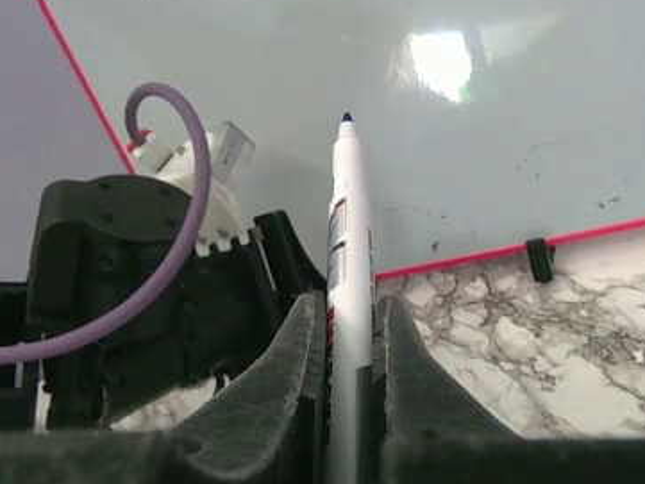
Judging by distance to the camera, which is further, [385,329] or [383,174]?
[383,174]

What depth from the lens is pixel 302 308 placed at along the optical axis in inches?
5.43

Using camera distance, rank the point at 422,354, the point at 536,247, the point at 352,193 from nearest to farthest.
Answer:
the point at 422,354
the point at 352,193
the point at 536,247

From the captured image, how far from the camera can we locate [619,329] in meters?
0.435

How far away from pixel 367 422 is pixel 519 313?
1.302 feet

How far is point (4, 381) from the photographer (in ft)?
1.065

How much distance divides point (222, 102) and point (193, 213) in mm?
208

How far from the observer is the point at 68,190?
323 mm

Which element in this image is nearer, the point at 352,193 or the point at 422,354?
the point at 422,354

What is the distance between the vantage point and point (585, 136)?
436 mm

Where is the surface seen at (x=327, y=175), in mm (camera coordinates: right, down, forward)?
(5, -49, 515)

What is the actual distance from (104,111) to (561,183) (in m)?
0.347

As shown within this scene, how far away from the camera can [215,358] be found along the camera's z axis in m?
0.394

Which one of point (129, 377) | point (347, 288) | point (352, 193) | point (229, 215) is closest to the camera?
point (347, 288)

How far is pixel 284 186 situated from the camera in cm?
53.2

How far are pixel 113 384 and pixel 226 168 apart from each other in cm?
13.7

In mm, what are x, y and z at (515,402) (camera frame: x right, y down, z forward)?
(123, 102, 440)

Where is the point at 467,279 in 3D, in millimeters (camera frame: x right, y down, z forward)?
(110, 28, 525)

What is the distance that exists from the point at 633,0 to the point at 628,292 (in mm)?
186

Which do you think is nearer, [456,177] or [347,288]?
[347,288]

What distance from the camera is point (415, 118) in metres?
0.469

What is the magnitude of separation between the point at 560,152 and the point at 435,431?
15.85 inches

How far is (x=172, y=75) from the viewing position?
51.7 cm
